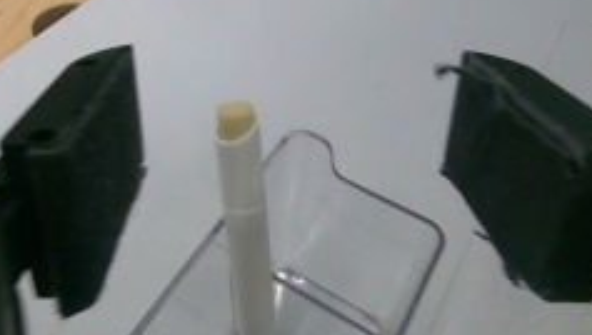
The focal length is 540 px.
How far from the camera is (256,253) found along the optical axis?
16.1 centimetres

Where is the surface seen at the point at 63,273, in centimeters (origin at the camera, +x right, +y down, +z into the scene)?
(-3.7, 1.7, 8.5)

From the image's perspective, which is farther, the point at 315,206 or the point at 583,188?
the point at 315,206

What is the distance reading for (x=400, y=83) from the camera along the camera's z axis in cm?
35.1

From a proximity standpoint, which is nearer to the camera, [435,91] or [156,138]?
[156,138]

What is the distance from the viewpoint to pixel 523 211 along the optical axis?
3.59 inches

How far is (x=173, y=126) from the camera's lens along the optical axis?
31.5 centimetres

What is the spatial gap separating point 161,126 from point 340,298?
143 millimetres

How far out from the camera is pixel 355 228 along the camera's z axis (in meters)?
0.21

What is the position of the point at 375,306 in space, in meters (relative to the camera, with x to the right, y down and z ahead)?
(0.037, 0.064, 0.259)

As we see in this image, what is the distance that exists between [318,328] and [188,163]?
114mm

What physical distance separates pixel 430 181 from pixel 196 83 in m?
0.15

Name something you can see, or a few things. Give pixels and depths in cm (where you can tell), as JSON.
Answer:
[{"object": "clear plastic organizer", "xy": [380, 253]}, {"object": "white pen", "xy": [248, 253], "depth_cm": 16.0}]

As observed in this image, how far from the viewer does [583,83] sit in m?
0.36

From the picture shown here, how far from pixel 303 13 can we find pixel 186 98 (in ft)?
0.38

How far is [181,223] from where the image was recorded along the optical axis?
27.7 centimetres

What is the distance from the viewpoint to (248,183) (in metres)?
0.15
